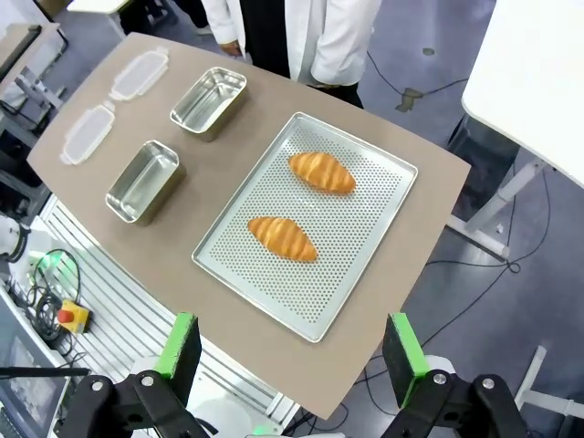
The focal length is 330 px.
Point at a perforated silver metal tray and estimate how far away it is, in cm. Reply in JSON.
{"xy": [303, 296], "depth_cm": 61.0}
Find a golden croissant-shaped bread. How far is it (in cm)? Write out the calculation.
Pixel: (278, 234)
Edge pixels: (261, 217), (309, 260)
Size in pixels = √((309 - 261)² + (260 - 217)²) = 64 px
Physical size ≈ 12.4 cm
Distance from the camera = focal length × physical size / size in pixels = 330 × 12.4 / 64 = 63.9 cm
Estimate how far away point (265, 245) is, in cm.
61.9
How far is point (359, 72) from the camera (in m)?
0.845
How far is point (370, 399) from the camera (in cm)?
132.2
